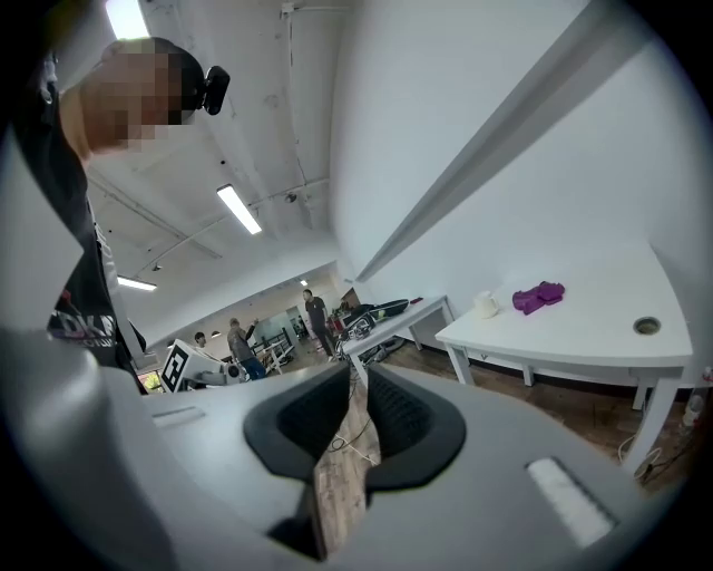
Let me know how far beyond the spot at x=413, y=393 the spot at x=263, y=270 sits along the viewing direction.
Around 3.49 m deeper.
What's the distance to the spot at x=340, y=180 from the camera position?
About 2.17 m from the camera.
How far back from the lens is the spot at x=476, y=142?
Close to 0.56 m.
